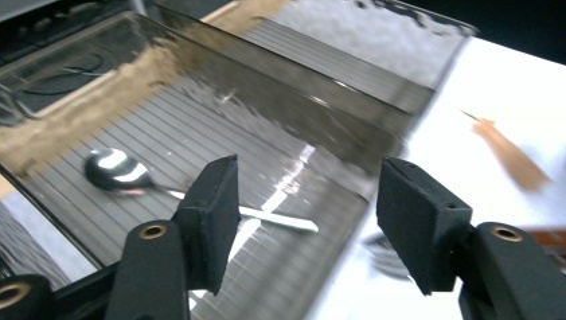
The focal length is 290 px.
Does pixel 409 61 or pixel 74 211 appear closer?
pixel 74 211

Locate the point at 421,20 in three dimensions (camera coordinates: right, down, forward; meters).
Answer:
(0.136, -0.137, 0.285)

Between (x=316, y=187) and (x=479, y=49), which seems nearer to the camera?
(x=316, y=187)

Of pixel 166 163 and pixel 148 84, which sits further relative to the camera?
pixel 148 84

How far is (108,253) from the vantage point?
0.676 ft

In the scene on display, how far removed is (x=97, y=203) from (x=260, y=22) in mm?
299

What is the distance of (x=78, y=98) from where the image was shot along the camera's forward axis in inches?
10.06

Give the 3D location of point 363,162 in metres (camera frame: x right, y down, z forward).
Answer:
(0.063, 0.002, 0.227)

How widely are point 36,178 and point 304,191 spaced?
224 mm

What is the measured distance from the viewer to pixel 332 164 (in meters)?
0.252

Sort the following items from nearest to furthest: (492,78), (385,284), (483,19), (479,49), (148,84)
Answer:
(385,284), (148,84), (492,78), (479,49), (483,19)

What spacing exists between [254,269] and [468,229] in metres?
0.160

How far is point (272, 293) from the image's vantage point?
19.4 cm

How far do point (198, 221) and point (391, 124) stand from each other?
160mm

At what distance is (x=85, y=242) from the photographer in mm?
210

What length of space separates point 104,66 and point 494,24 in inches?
21.71

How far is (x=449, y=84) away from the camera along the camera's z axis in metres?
0.326

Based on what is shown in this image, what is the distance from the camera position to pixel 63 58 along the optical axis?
0.765 ft

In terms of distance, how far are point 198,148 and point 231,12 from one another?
0.647 feet

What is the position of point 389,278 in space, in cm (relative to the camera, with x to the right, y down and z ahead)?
(7.4, 8.3, 20.3)

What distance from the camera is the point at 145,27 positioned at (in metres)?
0.262

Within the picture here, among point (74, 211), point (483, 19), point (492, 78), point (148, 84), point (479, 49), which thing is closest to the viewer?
point (74, 211)

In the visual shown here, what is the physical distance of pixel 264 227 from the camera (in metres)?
0.221
